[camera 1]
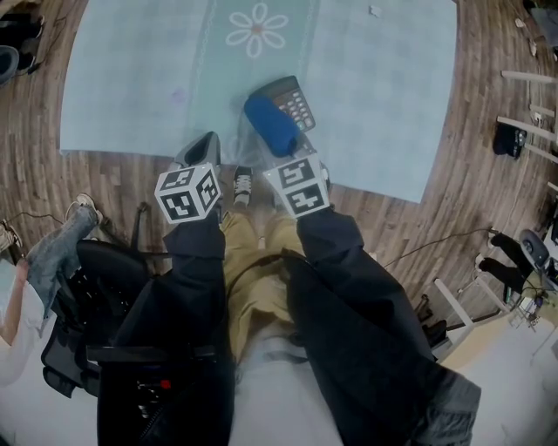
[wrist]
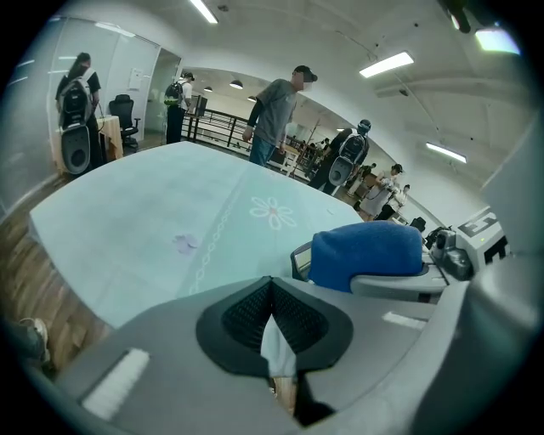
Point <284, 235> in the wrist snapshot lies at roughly 0.33 m from the camera.
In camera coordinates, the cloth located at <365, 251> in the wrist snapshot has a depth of 0.12 m.
